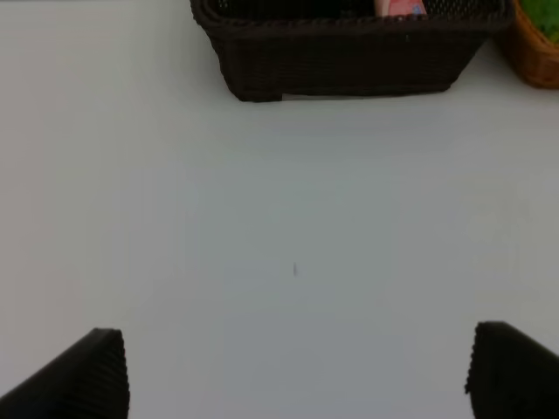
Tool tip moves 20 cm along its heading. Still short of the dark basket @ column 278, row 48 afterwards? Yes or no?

yes

